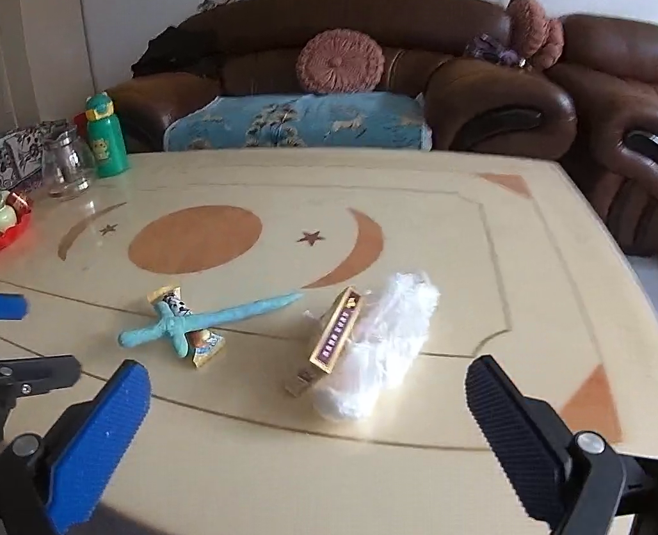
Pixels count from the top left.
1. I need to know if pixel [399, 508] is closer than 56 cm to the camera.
yes
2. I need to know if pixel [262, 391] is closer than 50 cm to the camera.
yes
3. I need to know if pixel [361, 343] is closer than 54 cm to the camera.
yes
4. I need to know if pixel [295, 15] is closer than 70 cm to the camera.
no
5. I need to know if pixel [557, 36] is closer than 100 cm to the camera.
no
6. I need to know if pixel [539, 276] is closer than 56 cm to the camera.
yes
